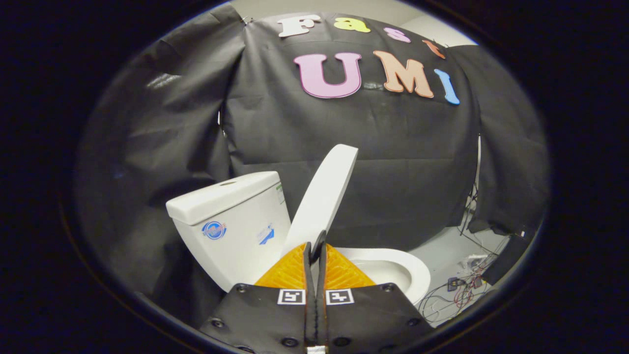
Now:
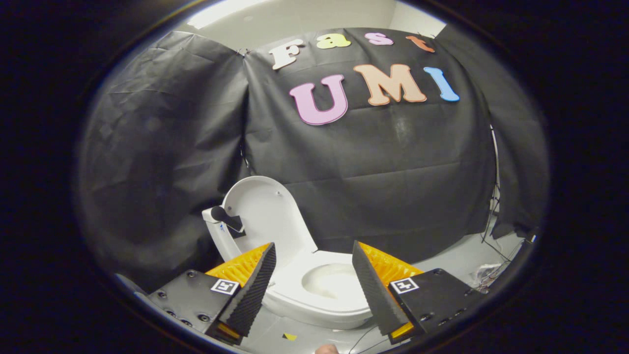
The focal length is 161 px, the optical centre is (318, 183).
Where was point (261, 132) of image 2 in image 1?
[248, 98]
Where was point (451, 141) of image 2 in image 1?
[448, 138]
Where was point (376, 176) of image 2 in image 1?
[379, 162]
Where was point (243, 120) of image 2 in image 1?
[228, 83]
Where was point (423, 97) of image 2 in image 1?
[431, 94]
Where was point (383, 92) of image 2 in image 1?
[398, 80]
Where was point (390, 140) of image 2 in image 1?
[397, 127]
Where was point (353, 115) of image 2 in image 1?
[363, 96]
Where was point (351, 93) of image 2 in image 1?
[366, 73]
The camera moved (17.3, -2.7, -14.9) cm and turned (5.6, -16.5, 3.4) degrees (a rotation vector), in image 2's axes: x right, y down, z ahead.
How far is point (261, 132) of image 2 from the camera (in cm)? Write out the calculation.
Match in image 1: (248, 98)
Lens distortion: too large to triangulate
Estimated depth ≈ 84.2 cm
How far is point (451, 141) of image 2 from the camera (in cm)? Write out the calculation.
Match in image 1: (448, 138)
Lens distortion: too large to triangulate
Estimated depth ≈ 57.9 cm
